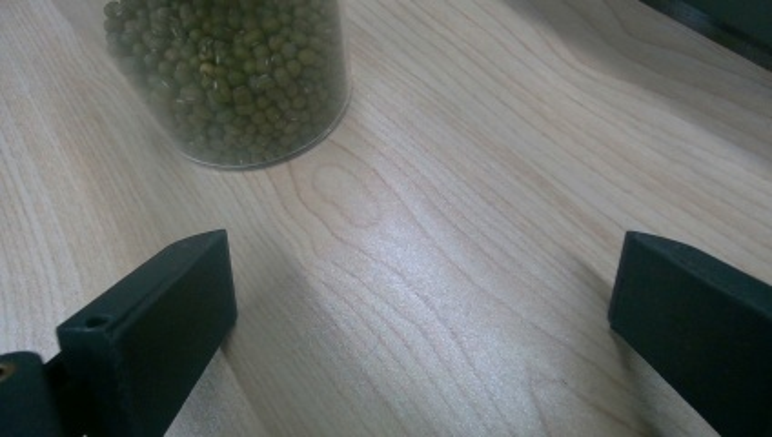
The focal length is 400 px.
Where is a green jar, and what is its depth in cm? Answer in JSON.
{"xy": [232, 64], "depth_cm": 7.4}
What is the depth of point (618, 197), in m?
0.09
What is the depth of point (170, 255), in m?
0.06
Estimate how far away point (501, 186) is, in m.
0.09
